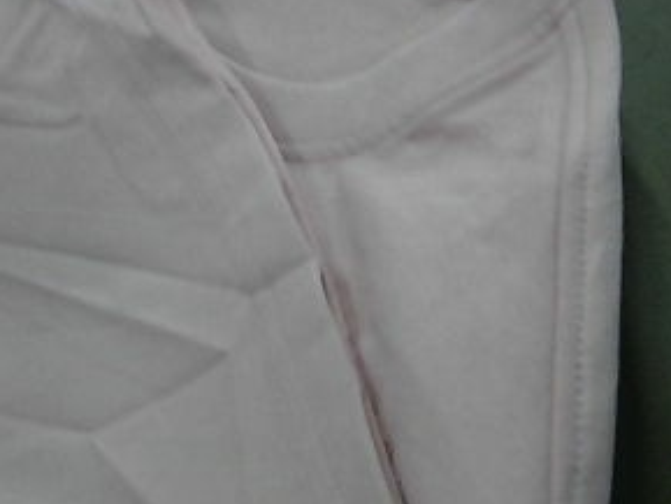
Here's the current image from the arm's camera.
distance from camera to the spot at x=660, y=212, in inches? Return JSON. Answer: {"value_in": 10.6}
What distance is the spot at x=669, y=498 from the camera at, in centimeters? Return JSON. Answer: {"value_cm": 26.2}
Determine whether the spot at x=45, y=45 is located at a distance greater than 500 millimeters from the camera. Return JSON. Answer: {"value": false}
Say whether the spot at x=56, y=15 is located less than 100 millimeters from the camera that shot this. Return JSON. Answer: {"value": false}
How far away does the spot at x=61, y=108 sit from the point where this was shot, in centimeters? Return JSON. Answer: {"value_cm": 32.2}
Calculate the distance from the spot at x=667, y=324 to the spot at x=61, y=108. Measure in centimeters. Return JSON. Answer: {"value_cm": 18.4}
